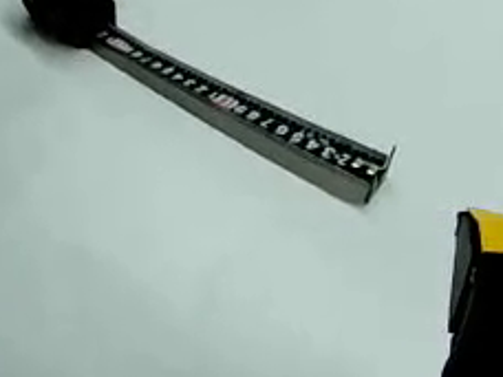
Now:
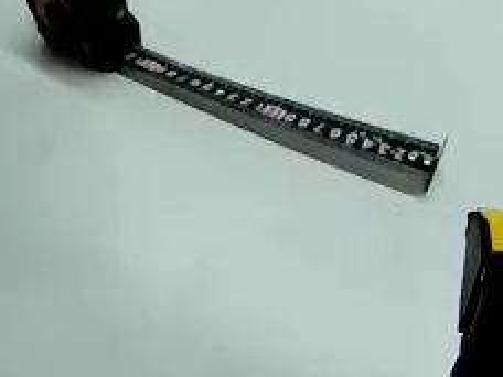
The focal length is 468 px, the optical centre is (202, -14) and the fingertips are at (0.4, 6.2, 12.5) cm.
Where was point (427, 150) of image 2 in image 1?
[374, 160]
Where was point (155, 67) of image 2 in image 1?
[123, 46]
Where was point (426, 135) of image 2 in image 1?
[374, 144]
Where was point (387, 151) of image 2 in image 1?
[331, 154]
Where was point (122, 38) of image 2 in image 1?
[96, 16]
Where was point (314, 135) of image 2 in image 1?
[261, 129]
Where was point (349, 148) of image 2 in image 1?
[293, 147]
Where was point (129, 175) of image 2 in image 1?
[77, 147]
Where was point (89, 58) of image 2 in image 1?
[63, 33]
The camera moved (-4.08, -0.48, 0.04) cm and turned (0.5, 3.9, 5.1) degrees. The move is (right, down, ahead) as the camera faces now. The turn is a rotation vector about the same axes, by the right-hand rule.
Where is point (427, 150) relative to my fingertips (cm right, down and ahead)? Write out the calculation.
In image 1: (374, 160)
Lens distortion: too large to triangulate
Depth by eye ~ 22.0 cm
Right of the camera ~ 12.1 cm
Down from the camera ~ 8.8 cm
From the fingertips = (right, down, depth) - fingertips = (12.1, 8.8, 22.0) - (0.4, 6.2, 12.5) = (11.7, 2.6, 9.5) cm
Between the fingers? no
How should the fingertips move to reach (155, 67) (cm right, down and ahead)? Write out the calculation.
In image 1: (123, 46)
Lens distortion: small
Corrected for the turn = (123, 46) rotated by (-0.5, -3.9, -5.1) degrees = (96, 59)
Parallax in x = 96 - 155 = -59 px
Pixels from centre = 96 - 202 = -106 px
Depth = (focal length * move right - pixels from centre * move ahead) / parallax = (468 * (-4.08) - (-106) * 0.04) / (-59) = (-1909.44 - (-4.24)) / (-59) = -1905.2 / (-59) = 32.3 cm
Right of the camera = (x - centre x) * depth / focal length = (155 - 202) * 32.3 / 468 = -3.2 cm
Down from the camera = (y - centre y) * depth / focal length = (67 - (-14)) * 32.3 / 468 = 5.6 cm
From the fingertips = (right, down, depth) - fingertips = (-3.2, 5.6, 32.3) - (0.4, 6.2, 12.5) = (-3.6, -0.6, 19.8) cm
Between the fingers? no
